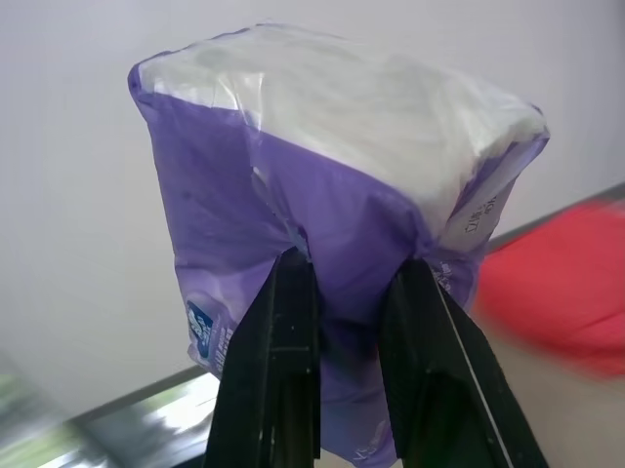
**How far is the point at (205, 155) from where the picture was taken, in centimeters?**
about 9.3 centimeters

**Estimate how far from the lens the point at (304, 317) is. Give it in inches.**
about 2.5 inches

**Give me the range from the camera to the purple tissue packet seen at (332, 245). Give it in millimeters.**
about 68 millimeters

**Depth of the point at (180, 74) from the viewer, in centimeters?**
about 9.3 centimeters

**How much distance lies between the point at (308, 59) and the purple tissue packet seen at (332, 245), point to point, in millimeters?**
about 63 millimeters

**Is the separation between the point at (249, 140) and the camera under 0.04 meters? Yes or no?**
no

